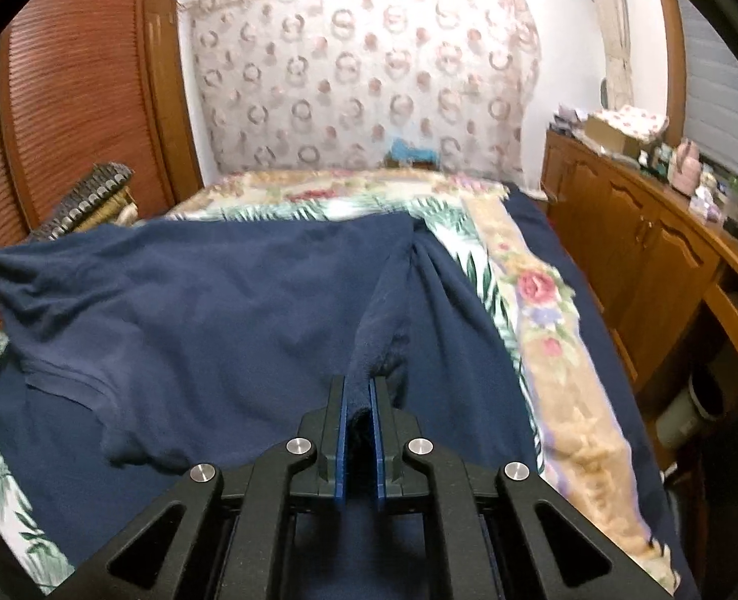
In this photo, of the spot at <286, 358> and the spot at <248, 130>, the more distant one is the spot at <248, 130>.
The camera sees the spot at <462, 435> at a depth of 0.13 metres.
The straight-line distance between the spot at <579, 132> and the spot at <135, 404> is 1.96 metres.
From the camera's viewpoint, the farther of the spot at <135, 404> and the spot at <293, 68> is the spot at <293, 68>.
The Euclidean distance from the spot at <286, 358> to the spot at <293, 68> measures 2.10 metres.
Comparing the spot at <182, 79> and the spot at <579, 132>, the more distant object is the spot at <182, 79>.
